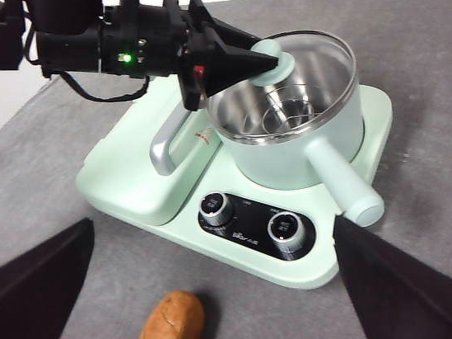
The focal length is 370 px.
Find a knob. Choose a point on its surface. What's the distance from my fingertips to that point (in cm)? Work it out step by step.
Where the fingertips would meet: at (216, 229), depth ≈ 12.3 cm
Knob: at (286, 229), depth ≈ 35.1 cm
Forward = object depth - fingertip depth = 35.1 - 12.3 = 22.8 cm
Right of the fingertips ≈ 6.8 cm
Down from the fingertips ≈ 5.5 cm
Total distance = sqrt(forward^2 + right^2 + down^2) = sqrt(22.8^2 + 6.8^2 + 5.5^2) = 24.4 cm
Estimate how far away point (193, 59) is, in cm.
31.8
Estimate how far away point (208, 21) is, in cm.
35.2
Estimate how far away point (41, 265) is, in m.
0.091
